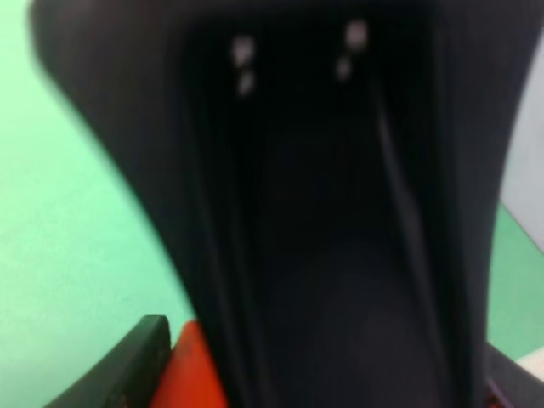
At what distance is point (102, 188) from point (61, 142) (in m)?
0.054

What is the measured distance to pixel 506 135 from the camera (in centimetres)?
49.1

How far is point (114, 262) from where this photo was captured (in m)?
0.374

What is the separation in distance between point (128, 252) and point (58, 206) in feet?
0.205

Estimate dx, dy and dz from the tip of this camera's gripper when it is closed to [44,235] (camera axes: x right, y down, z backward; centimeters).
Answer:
(-16.5, -0.8, -25.0)

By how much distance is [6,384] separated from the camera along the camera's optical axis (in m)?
0.311

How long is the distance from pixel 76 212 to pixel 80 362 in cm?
11.3

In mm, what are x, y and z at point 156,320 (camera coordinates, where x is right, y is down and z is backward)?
(-25, 24, -109)

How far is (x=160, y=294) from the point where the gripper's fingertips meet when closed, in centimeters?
26.6

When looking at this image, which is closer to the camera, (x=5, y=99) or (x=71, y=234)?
(x=71, y=234)

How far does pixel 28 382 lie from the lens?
315 mm

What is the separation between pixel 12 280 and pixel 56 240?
0.128ft

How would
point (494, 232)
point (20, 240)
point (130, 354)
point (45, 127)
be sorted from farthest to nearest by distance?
point (494, 232) > point (45, 127) > point (20, 240) > point (130, 354)

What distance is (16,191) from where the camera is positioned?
0.383 m

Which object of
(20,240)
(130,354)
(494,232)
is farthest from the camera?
(494,232)

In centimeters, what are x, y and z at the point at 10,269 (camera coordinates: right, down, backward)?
(-17.6, 4.3, -35.0)

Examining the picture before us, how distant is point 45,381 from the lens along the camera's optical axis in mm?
318

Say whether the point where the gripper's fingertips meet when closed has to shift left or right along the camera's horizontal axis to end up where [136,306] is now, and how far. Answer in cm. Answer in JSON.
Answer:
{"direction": "left", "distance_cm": 9.8}

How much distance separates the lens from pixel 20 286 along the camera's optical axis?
34.6cm

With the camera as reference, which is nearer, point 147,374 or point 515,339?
point 147,374

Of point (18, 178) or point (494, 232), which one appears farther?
point (494, 232)

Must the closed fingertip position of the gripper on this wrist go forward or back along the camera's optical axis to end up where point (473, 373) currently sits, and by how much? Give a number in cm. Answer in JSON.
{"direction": "back", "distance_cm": 2.5}

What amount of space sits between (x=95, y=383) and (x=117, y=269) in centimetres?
29.8

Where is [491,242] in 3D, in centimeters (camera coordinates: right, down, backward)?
(20.7, 3.6, -49.6)

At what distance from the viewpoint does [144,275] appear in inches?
14.75

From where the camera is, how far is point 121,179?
408 millimetres

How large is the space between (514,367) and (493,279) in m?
0.415
